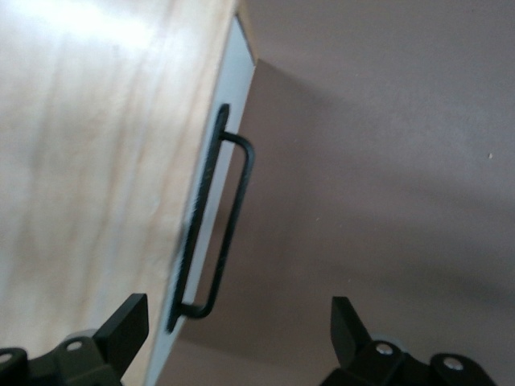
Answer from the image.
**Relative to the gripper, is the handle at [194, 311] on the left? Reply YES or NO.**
YES

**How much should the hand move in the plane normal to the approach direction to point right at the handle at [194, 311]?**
0.043 m to the left, 0.039 m down

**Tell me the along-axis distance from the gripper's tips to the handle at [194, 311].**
about 0.084 m

